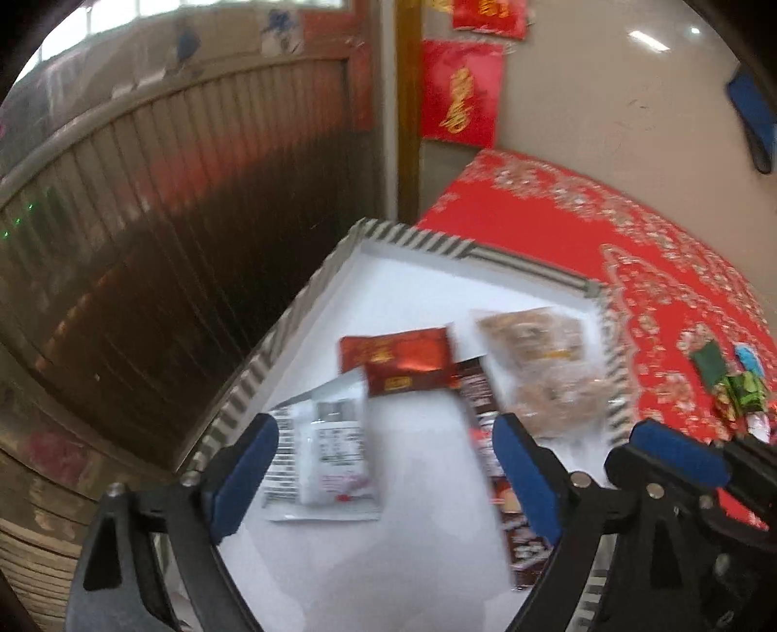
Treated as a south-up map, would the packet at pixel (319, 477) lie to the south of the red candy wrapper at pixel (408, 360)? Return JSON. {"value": "no"}
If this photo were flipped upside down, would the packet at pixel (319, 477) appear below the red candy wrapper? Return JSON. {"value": "no"}
